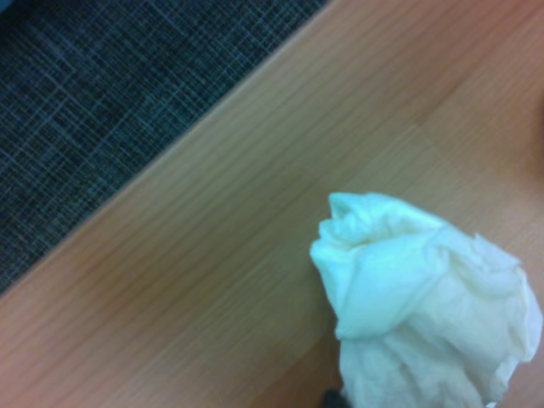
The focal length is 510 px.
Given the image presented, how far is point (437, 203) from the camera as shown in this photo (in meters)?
0.15

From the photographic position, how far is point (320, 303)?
0.15 m

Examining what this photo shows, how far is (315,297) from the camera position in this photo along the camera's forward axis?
0.15 meters

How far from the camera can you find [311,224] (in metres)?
0.15
